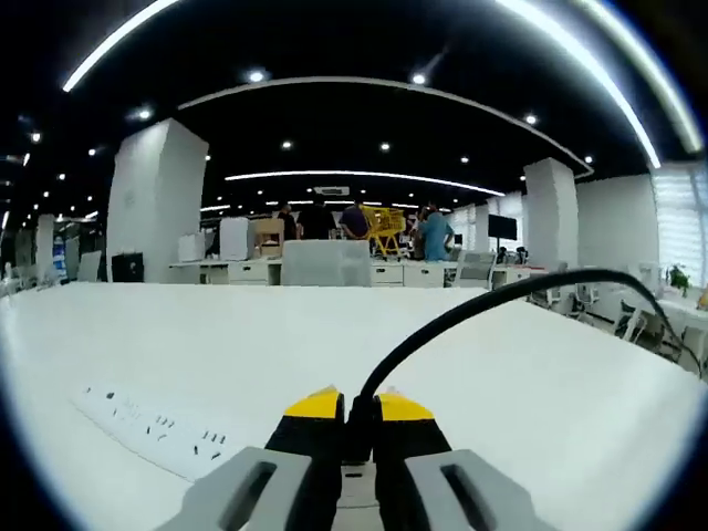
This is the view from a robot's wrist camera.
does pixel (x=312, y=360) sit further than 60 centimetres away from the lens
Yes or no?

no

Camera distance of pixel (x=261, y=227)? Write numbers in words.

two hundred fifty-seven centimetres

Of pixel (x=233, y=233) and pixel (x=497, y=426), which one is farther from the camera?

pixel (x=233, y=233)

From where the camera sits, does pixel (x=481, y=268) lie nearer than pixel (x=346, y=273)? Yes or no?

no

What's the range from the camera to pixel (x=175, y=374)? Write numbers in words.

seventeen centimetres

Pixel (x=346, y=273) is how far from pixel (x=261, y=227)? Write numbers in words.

one hundred eighty-four centimetres

